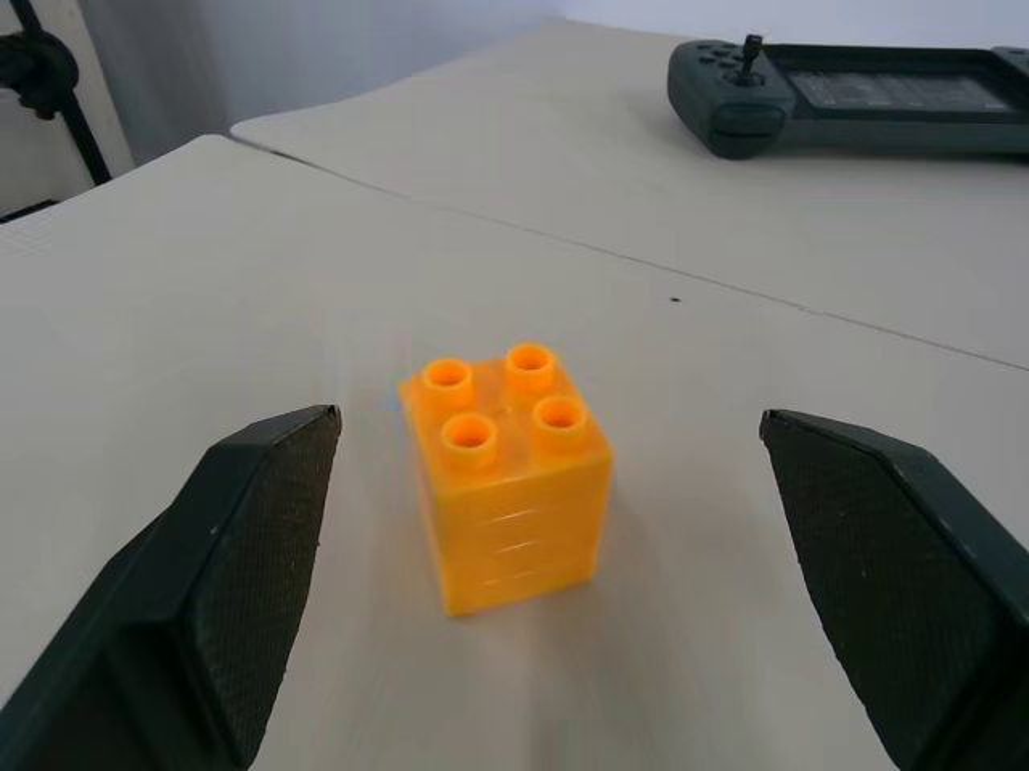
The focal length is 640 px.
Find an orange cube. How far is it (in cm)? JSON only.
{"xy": [510, 476], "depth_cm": 10.9}
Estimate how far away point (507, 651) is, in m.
0.123
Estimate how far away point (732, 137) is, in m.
0.317
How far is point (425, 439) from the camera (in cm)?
11.8
